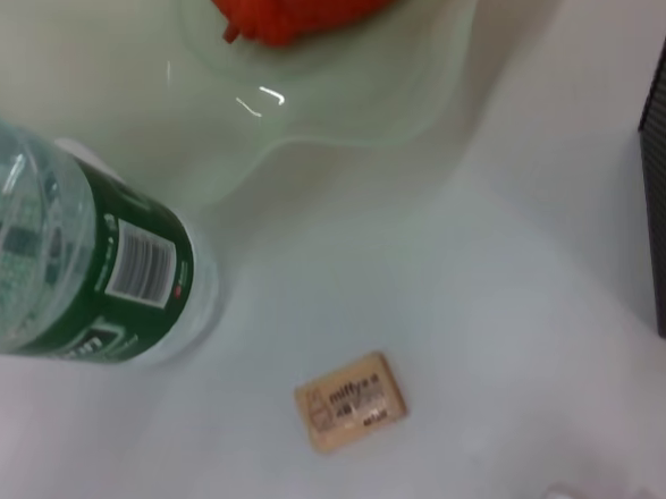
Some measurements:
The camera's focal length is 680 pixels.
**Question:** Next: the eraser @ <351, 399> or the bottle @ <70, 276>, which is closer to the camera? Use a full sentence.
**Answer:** Comparing the eraser @ <351, 399> with the bottle @ <70, 276>, the nearer to the camera is the bottle.

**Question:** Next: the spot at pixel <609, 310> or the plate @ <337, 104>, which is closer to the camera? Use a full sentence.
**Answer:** Comparing the spot at pixel <609, 310> with the plate @ <337, 104>, the nearer to the camera is the spot at pixel <609, 310>.

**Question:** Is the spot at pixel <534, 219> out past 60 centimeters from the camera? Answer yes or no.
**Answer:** No.

